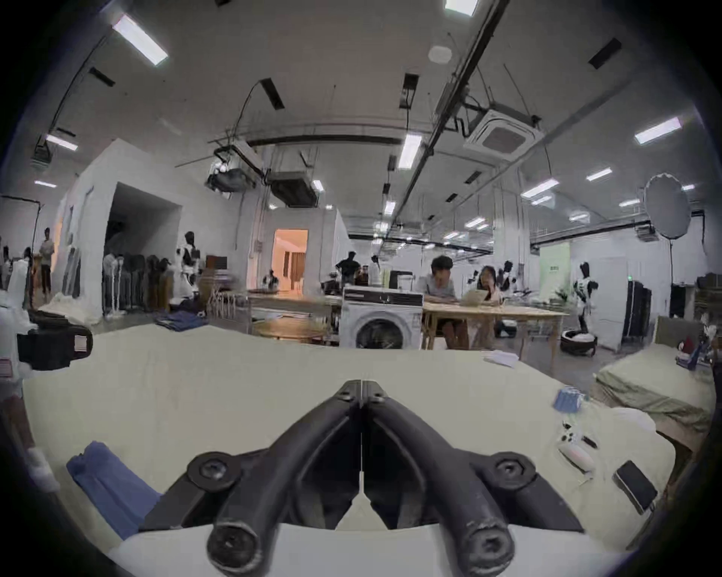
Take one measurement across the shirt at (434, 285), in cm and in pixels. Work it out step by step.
True size ≈ 44.5 cm
Edge pixels: (416, 281), (454, 290)
Size in pixels = √((454 - 416)² + (290 - 281)²) = 39 px
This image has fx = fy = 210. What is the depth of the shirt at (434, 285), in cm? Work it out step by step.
Depth = focal length × true size / size in pixels = 210 × 44.5 / 39 = 239.6 cm
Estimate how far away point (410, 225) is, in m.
7.576
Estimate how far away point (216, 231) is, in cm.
494.2
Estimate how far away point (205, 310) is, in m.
3.216
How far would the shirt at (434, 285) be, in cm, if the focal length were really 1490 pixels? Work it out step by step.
Depth = focal length × true size / size in pixels = 1490 × 44.5 / 39 = 1700.1 cm
